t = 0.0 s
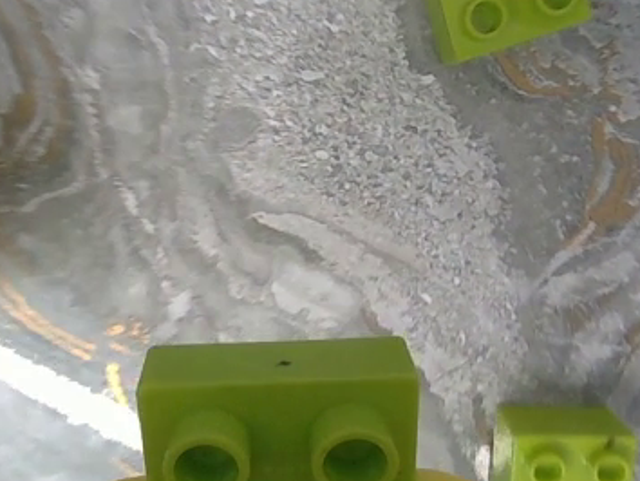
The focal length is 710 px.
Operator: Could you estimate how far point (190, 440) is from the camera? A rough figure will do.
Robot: 76 mm
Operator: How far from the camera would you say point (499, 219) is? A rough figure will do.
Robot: 191 mm
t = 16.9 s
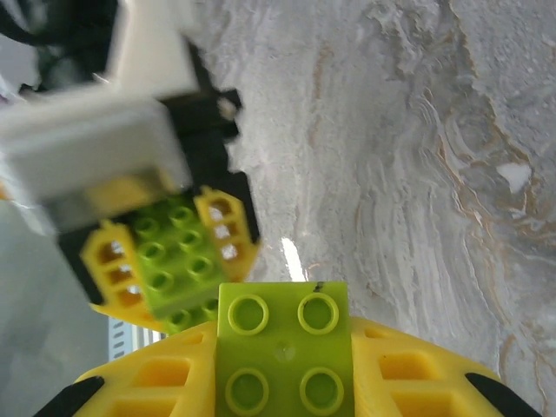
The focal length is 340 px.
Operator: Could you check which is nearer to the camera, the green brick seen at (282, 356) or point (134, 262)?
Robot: the green brick seen at (282, 356)
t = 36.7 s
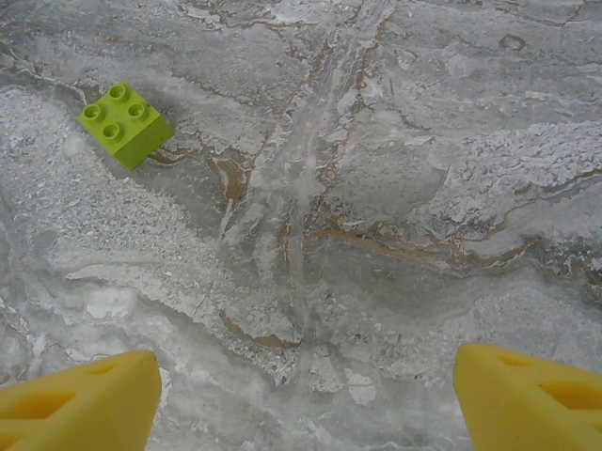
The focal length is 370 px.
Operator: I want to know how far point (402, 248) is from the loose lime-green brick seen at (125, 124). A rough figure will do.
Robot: 151 mm
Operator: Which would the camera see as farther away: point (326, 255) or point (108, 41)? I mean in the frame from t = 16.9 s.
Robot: point (326, 255)
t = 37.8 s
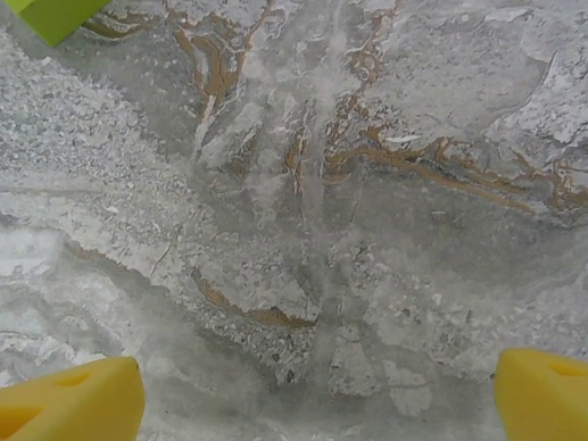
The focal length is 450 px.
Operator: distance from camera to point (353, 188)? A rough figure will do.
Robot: 138 mm
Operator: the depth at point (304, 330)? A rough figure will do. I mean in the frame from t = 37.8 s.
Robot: 132 mm
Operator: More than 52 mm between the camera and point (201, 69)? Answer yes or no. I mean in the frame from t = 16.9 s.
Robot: yes
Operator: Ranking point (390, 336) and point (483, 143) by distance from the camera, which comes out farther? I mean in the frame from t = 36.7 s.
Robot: point (483, 143)
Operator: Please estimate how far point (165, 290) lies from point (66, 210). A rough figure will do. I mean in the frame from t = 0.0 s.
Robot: 35 mm
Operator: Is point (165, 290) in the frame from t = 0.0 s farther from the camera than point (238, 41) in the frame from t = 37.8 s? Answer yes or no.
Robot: yes
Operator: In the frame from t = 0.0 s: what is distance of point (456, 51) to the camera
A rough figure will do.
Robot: 164 mm
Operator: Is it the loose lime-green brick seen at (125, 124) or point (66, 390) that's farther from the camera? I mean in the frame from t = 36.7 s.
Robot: the loose lime-green brick seen at (125, 124)
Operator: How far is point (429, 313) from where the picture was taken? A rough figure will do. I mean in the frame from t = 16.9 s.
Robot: 231 mm
